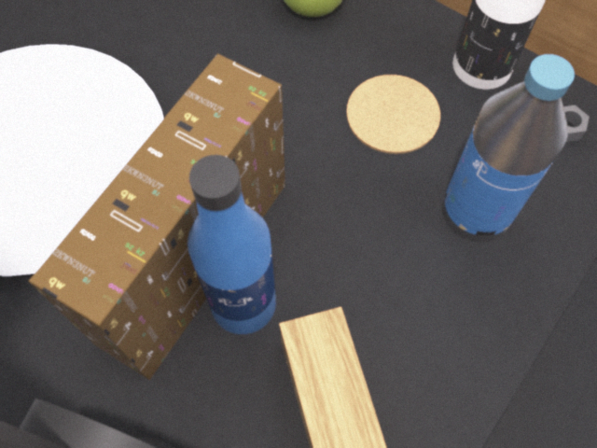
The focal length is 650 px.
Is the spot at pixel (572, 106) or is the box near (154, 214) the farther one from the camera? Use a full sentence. Between the spot at pixel (572, 106) and the box near (154, 214), the one lying at greater depth is the spot at pixel (572, 106).
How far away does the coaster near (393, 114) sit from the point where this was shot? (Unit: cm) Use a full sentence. The coaster near (393, 114) has a depth from the camera of 68.5 centimeters.
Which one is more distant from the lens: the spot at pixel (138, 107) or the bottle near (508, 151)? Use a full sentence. Of the pair the spot at pixel (138, 107) and the bottle near (508, 151), the one farther out is the spot at pixel (138, 107).
